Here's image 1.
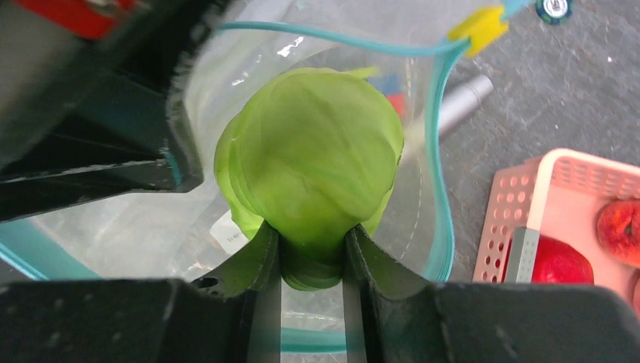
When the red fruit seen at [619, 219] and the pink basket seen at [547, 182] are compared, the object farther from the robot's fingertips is the red fruit.
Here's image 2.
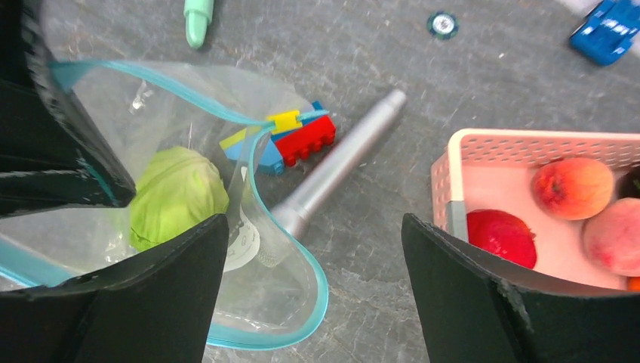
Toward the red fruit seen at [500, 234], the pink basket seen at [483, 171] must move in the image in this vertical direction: down.
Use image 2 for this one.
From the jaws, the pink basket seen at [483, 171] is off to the right as seen in the photo.
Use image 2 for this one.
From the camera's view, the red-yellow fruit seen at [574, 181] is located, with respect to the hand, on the right.
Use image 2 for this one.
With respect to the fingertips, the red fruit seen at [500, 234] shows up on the right side of the frame.
